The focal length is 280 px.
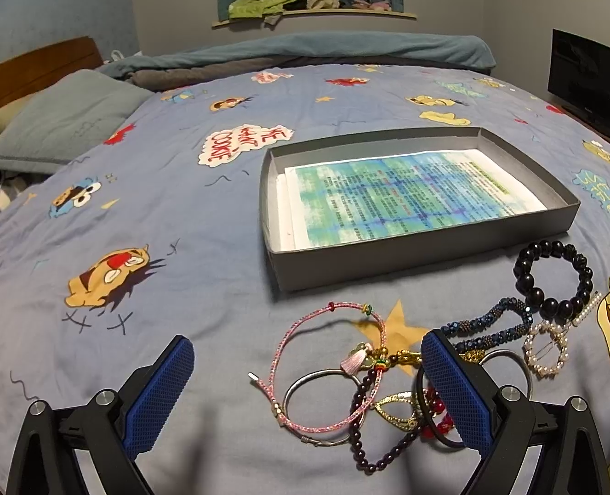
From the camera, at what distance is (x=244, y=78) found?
33.87 inches

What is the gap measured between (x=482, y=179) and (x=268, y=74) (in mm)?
872

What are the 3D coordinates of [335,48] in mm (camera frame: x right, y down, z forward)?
(125, -837, 973)

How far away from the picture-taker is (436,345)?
0.092 m

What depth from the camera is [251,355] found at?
16.3cm

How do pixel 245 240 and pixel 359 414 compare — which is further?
pixel 245 240

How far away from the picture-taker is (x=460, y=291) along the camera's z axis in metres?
0.177

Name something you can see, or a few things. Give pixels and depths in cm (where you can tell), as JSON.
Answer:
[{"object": "pearl ring-shaped clip", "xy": [545, 354]}, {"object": "shallow grey box", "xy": [405, 255], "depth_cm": 18.3}, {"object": "silver bangle", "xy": [293, 389]}, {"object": "pink cord bracelet", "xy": [309, 345]}, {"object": "blue beaded rope", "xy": [493, 326]}, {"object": "dark purple bead string", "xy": [366, 432]}]

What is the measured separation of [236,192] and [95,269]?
0.176 meters

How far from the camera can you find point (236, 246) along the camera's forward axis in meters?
0.239

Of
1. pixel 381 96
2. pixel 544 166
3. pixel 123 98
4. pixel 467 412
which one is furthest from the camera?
pixel 123 98

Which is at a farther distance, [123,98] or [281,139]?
[123,98]

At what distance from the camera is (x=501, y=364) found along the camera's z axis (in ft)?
0.454

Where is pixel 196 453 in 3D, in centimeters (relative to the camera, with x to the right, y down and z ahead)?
(-6.2, 11.6, 12.0)

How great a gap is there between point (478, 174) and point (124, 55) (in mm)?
2301

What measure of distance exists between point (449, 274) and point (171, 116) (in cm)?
72.7

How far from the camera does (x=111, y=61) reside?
1.247 meters

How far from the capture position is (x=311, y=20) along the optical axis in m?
1.697
